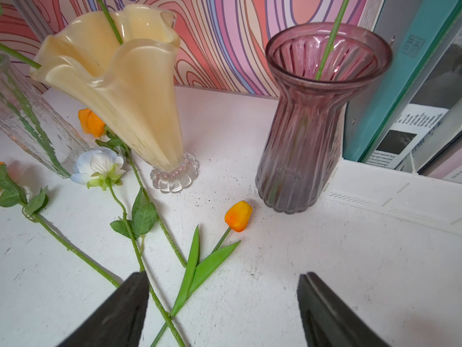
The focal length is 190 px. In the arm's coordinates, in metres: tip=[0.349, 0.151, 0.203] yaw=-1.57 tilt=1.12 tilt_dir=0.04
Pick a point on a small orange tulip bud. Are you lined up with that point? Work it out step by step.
Small orange tulip bud: at (237, 217)
Going straight down, the gripper lands at: (237, 313)
Gap right in the image: about 0.002 m
Gap up in the image: about 0.110 m
Image right, in the arm's axes = (cos(yaw), sin(yaw)) = (cos(-1.57), sin(-1.57)) = (0.001, -1.000)
Image up, in the arm's axes = (-sin(yaw), cos(yaw)) = (1.000, 0.001)
Move = gap right * image right + gap up * image up = 0.002 * (0.001, -1.000) + 0.110 * (1.000, 0.001) = (0.110, -0.002) m
Target = tip + move = (0.349, 0.151) + (0.110, -0.002) = (0.459, 0.149) m
Distance to move = sqrt(0.110^2 + (-0.002)^2) = 0.110 m
Lined up (within 0.02 m)? 0.110 >= 0.02, so no
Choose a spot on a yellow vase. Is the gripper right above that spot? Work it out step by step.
Yellow vase: at (117, 77)
Going straight down, the gripper lands at: (237, 313)
Gap right in the image: about -0.097 m
Gap up in the image: about 0.148 m
Image right, in the arm's axes = (cos(yaw), sin(yaw)) = (cos(-1.57), sin(-1.57)) = (0.001, -1.000)
Image up, in the arm's axes = (-sin(yaw), cos(yaw)) = (1.000, 0.001)
Move = gap right * image right + gap up * image up = -0.097 * (0.001, -1.000) + 0.148 * (1.000, 0.001) = (0.148, 0.097) m
Target = tip + move = (0.349, 0.151) + (0.148, 0.097) = (0.497, 0.248) m
Distance to move = sqrt(0.148^2 + 0.097^2) = 0.177 m
Lined up (within 0.02 m)? 0.177 >= 0.02, so no
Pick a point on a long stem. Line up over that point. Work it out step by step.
Long stem: at (65, 243)
Going straight down, the gripper lands at: (237, 313)
Gap right in the image: about -0.280 m
Gap up in the image: about 0.087 m
Image right, in the arm's axes = (cos(yaw), sin(yaw)) = (cos(-1.57), sin(-1.57)) = (0.001, -1.000)
Image up, in the arm's axes = (-sin(yaw), cos(yaw)) = (1.000, 0.001)
Move = gap right * image right + gap up * image up = -0.280 * (0.001, -1.000) + 0.087 * (1.000, 0.001) = (0.087, 0.280) m
Target = tip + move = (0.349, 0.151) + (0.087, 0.280) = (0.436, 0.431) m
Distance to move = sqrt(0.087^2 + 0.280^2) = 0.293 m
Lined up to begin with (within 0.02 m)? 0.293 >= 0.02, so no
